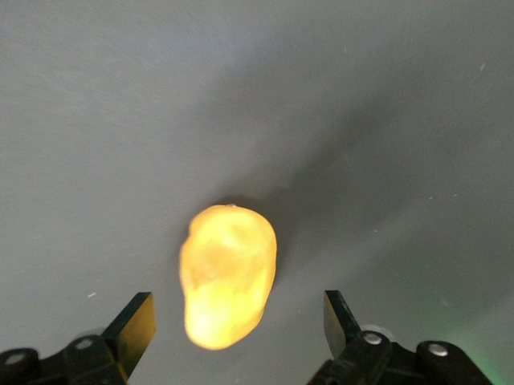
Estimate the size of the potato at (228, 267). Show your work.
Physical span ≈ 9.0 cm
Edge pixels: (228, 204), (228, 346)
Apparent span = 346 - 204 = 142 px
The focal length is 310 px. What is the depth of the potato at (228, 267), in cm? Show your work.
Distance = focal length × physical span / apparent span = 310 × 9.0 / 142 = 19.6 cm
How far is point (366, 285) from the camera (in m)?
0.249
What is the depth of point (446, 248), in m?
0.247
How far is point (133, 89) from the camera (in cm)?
17.5
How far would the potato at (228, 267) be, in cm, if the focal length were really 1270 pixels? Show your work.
Distance = focal length × physical span / apparent span = 1270 × 9.0 / 142 = 80.5 cm
